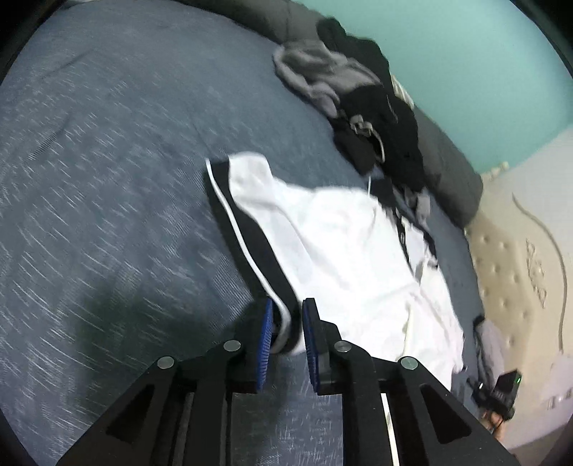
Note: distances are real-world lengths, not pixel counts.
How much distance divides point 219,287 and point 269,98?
0.288m

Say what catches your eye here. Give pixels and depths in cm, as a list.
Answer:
- woven blue-grey bedspread (107, 215): 9.8 cm
- white polo shirt (350, 251): 21.7 cm

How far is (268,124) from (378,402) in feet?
0.909

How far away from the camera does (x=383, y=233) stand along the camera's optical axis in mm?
290

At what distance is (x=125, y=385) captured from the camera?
7.1 cm

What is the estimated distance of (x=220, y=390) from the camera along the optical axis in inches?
2.08

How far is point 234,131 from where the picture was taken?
7.84 inches

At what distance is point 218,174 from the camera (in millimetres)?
148

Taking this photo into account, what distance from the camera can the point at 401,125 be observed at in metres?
0.408

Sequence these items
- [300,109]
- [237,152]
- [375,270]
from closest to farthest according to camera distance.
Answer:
[237,152]
[375,270]
[300,109]

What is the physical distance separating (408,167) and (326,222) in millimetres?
397

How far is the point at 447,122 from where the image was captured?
792mm

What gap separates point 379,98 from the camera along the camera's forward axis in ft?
1.182

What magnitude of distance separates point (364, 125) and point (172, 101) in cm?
33.0

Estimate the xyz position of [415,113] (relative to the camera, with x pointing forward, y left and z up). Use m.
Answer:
(0.656, -0.514, 0.521)

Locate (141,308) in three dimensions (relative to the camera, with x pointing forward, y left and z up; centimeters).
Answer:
(9.5, 7.7, -3.4)

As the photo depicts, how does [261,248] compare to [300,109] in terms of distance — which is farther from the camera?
[300,109]

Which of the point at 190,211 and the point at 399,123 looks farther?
the point at 399,123
